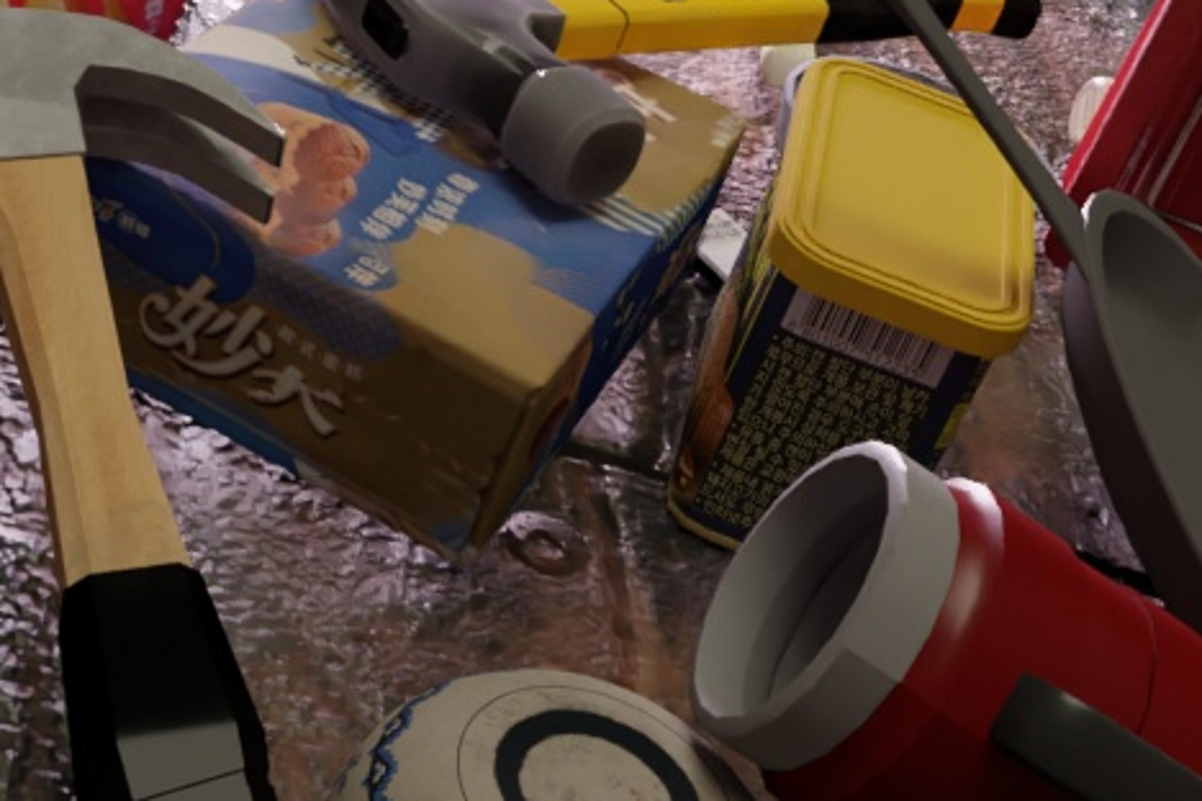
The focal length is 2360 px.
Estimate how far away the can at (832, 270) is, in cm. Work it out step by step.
Endpoints: (845, 55), (733, 548)
Physical span ≈ 15.4 cm
Span in pixels = √((845 - 733)² + (548 - 55)²) = 506 px
Distance from the camera = focal length × physical span / span in pixels = 2360 × 15.4 / 506 = 71.8 cm
